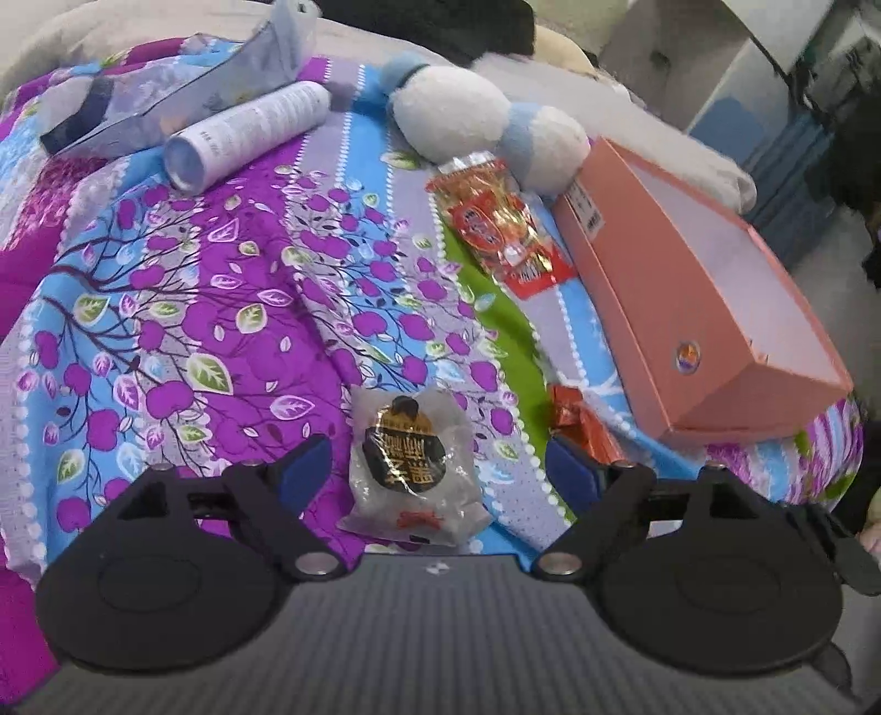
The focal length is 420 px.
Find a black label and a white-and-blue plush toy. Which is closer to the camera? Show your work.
Black label: pixel (413, 468), depth ≈ 18.1 cm
White-and-blue plush toy: pixel (485, 127), depth ≈ 39.5 cm
Compare the depths: 18.1 < 39.5
Closer to the camera: black label
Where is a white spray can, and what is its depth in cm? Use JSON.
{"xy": [248, 131], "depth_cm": 30.0}
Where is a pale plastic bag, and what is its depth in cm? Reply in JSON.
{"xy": [164, 104], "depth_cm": 24.1}
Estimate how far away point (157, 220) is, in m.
0.252
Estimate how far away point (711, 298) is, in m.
0.250
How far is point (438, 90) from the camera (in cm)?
38.4
